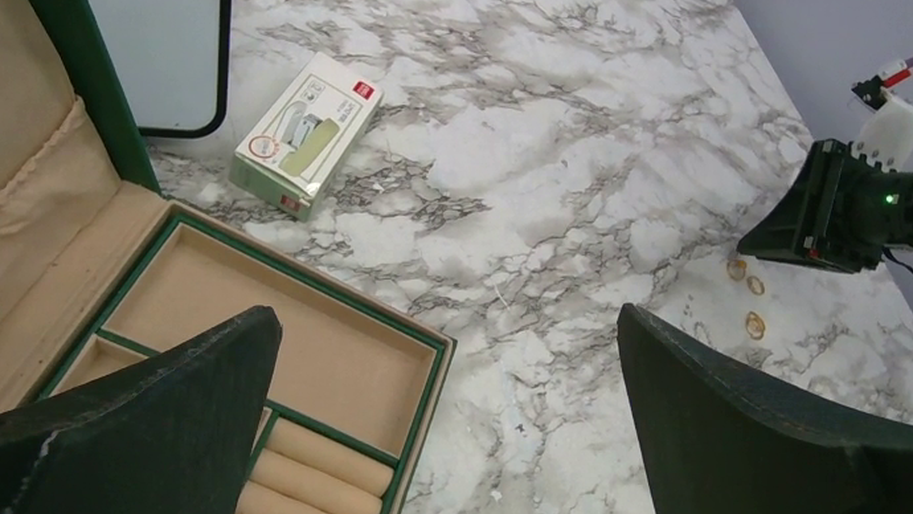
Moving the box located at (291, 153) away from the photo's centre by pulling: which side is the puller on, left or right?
Left
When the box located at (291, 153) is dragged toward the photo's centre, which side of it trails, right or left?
Left
